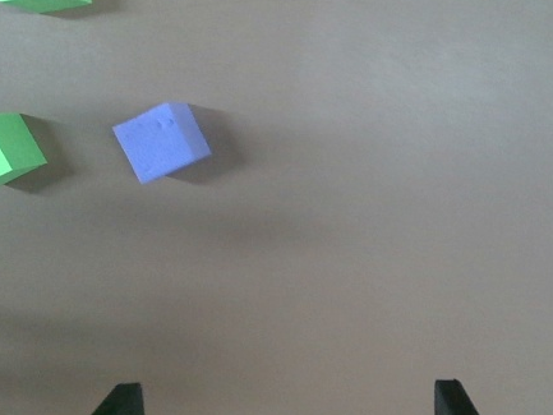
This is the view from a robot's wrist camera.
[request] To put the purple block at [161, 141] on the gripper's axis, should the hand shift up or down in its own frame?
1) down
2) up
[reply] 2)
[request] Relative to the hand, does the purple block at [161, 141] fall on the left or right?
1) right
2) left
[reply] 2)
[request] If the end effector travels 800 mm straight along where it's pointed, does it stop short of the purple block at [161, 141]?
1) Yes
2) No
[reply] 2)
